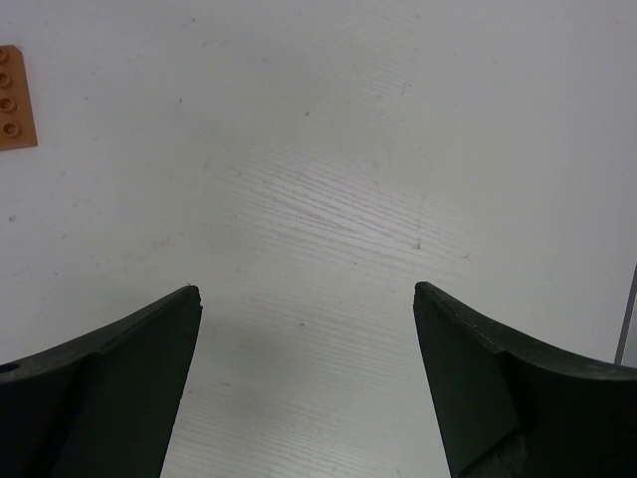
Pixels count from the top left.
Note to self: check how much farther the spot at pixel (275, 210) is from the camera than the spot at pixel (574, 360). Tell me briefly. Estimated 0.196 metres.
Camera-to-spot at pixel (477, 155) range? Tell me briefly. It's roughly 0.295 metres from the lens.
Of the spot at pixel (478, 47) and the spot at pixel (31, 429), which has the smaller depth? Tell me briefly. It's the spot at pixel (31, 429).
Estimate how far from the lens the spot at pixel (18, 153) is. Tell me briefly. 0.250 metres.
